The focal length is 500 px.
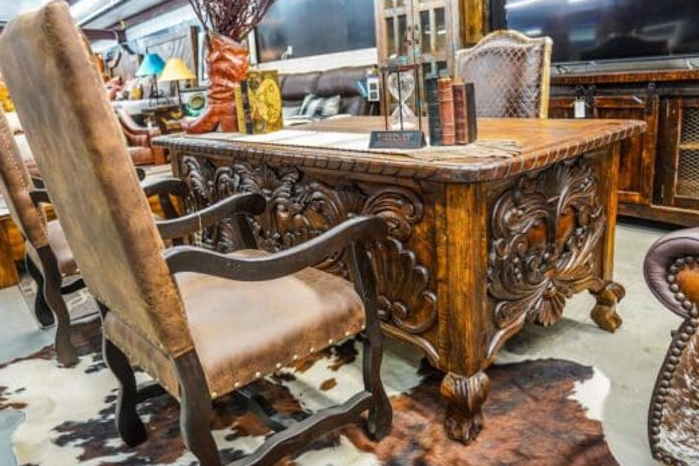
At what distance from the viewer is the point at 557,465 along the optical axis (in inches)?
52.3

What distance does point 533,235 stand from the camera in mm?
1472

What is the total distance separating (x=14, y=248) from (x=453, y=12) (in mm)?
3684

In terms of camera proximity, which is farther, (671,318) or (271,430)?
(671,318)

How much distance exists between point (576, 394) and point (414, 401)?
502mm

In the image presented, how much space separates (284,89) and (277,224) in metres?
4.81

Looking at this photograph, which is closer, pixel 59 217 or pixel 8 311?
pixel 59 217

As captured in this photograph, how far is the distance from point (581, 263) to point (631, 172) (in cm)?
171

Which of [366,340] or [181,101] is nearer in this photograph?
[366,340]

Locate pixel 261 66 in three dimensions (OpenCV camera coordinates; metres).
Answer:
(-1.30, -2.47, 7.20)

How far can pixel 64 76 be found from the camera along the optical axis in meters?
0.77

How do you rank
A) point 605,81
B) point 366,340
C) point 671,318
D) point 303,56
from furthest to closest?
point 303,56, point 605,81, point 671,318, point 366,340

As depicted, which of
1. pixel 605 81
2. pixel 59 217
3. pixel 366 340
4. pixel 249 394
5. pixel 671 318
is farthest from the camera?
pixel 605 81

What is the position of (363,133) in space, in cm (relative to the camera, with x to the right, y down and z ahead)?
(5, -38, 186)

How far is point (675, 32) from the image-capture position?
9.85 feet

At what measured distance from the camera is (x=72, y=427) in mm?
1585

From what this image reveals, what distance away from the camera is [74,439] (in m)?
1.53

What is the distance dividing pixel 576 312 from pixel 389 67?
1326 millimetres

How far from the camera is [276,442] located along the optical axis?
1.20 metres

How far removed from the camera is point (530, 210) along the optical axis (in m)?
1.43

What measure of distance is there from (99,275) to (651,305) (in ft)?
7.00

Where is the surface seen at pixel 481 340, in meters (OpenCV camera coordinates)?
(0.35, 0.29, 1.36)

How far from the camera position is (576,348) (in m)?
1.88
